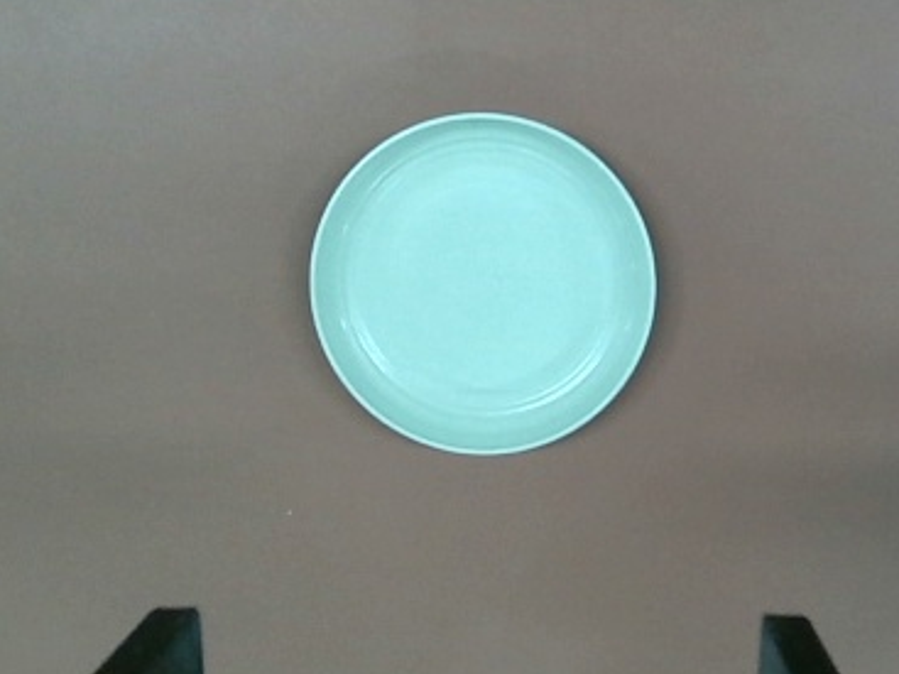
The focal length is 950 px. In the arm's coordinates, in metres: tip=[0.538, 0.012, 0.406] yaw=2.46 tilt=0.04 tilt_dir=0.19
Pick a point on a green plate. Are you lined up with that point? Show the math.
Green plate: at (483, 283)
Spot straight below the gripper: (546, 290)
Offset right in the image ≈ -0.037 m
Offset up in the image ≈ 0.005 m
Image right, in the arm's axes = (cos(yaw), sin(yaw)) = (cos(2.46), sin(2.46)) = (-0.777, 0.630)
Image up, in the arm's axes = (-sin(yaw), cos(yaw)) = (-0.630, -0.777)
Move = offset right × image right + offset up × image up = -0.037 × (-0.777, 0.630) + 0.005 × (-0.630, -0.777) = (0.026, -0.027) m
Target = tip + move = (0.538, 0.012) + (0.026, -0.027) = (0.564, -0.015) m
Length of the move = √(0.026² + (-0.027)²) = 0.037 m
Lined up (within 0.02 m)? 0.037 ≥ 0.02, so no
